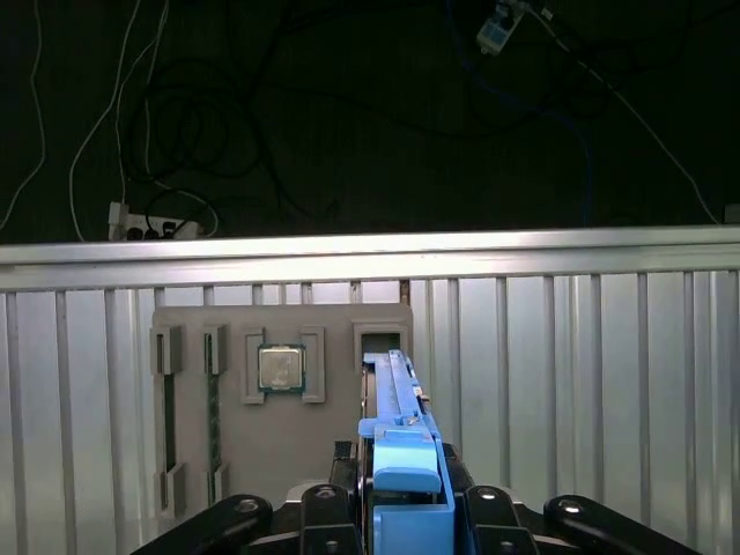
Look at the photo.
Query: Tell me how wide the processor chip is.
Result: 0.034 metres
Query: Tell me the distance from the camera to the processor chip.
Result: 0.349 metres
